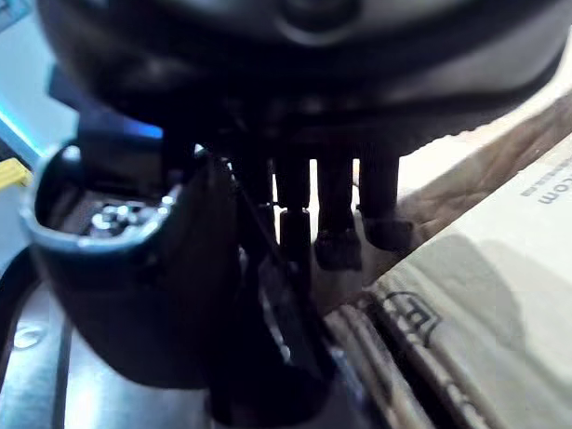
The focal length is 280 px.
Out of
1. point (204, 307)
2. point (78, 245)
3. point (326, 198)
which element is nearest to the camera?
point (78, 245)

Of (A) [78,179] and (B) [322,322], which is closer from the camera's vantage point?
(A) [78,179]

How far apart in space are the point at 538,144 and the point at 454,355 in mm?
128

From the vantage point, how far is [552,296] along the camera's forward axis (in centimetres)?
8.5

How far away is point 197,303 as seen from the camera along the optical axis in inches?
2.95

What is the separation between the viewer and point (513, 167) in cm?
14.6

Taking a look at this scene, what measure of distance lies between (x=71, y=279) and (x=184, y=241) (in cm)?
2.3

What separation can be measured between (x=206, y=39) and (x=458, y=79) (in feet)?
0.151

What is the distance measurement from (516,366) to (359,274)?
5.4 cm

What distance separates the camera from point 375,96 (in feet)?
0.174

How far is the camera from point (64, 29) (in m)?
0.046

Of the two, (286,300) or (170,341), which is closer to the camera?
(170,341)

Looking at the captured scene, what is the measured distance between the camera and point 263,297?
0.347 feet

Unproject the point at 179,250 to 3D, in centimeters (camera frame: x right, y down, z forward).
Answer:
(-2.4, 0.8, 6.3)

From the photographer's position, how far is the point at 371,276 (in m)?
0.115

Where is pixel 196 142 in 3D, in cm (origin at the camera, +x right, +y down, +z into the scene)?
(-1.9, -1.6, 6.3)

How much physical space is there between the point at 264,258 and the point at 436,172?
98mm

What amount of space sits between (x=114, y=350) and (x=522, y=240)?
13.8cm

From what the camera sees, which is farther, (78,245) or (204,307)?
(204,307)

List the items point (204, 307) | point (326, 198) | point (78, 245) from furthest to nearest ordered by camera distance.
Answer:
point (326, 198)
point (204, 307)
point (78, 245)

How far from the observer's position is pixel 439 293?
4.00 inches

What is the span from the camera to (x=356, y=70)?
5.0 centimetres

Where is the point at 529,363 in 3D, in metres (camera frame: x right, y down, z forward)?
(0.070, 0.043, 0.076)
